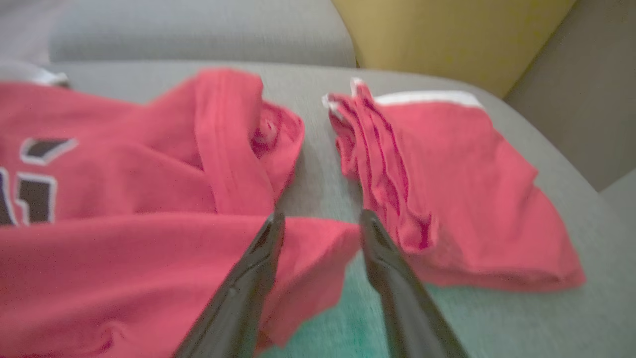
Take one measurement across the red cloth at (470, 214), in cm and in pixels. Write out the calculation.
Real size ≈ 16.8 cm
Edges: (379, 98), (529, 290)
Size in pixels = √((529 − 379)² + (290 − 98)²) = 244 px
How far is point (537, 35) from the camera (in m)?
0.41
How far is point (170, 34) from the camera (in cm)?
39.2
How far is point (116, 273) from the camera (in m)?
0.10
